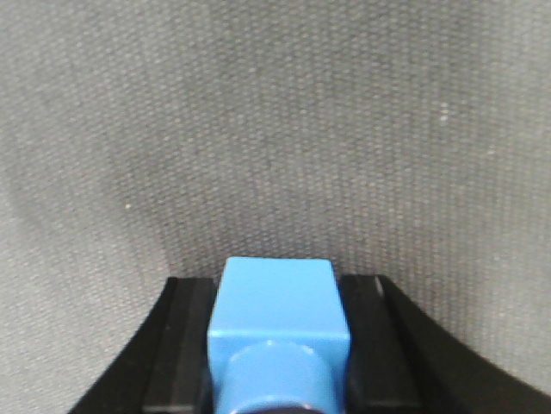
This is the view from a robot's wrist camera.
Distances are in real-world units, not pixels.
how far between pixel 151,299 and pixel 431,399
Roughly is fine.
4 inches.
how far between pixel 344,318 and pixel 402,92
Roughly is fine.
2 inches.
how far between pixel 432,234 and pixel 436,371
Roughly is fine.
2 inches.
Depth of pixel 392,241 from the viewer? Roughly is fine.
5 inches.
